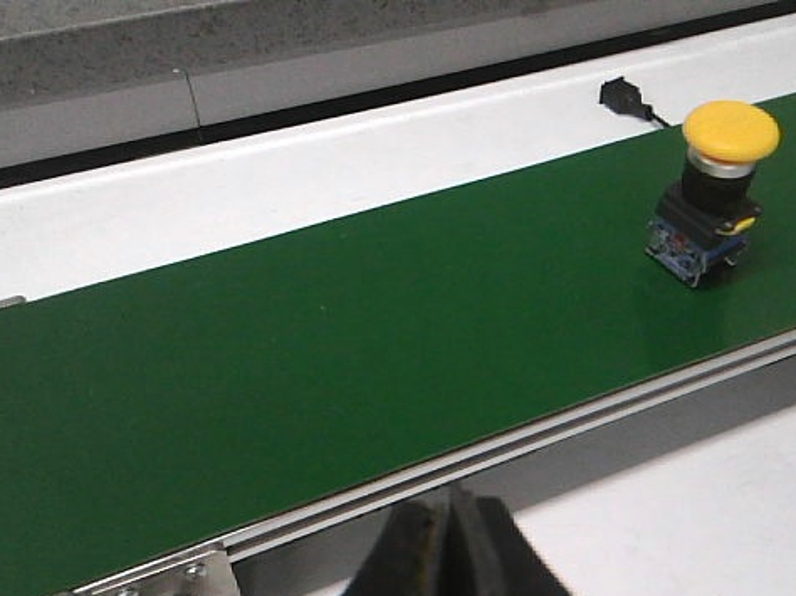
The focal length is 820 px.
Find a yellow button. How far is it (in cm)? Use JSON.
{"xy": [722, 130], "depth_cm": 32.2}
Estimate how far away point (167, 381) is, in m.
0.345
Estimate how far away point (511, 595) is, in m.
0.089
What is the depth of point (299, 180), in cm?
53.4
